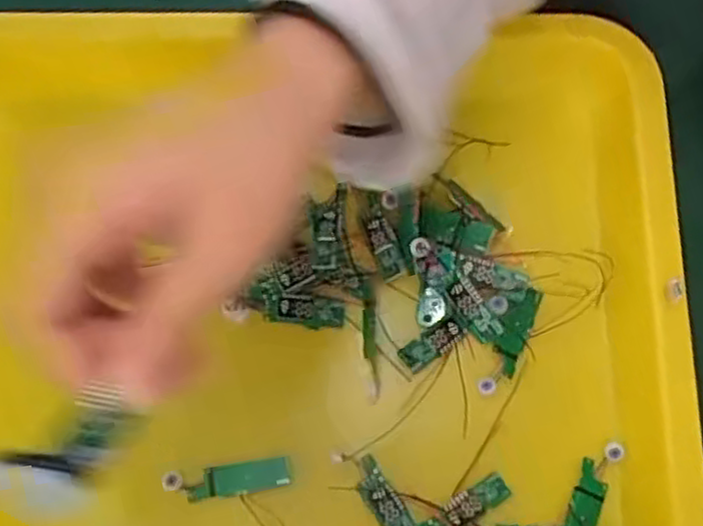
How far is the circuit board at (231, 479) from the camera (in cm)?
29.9
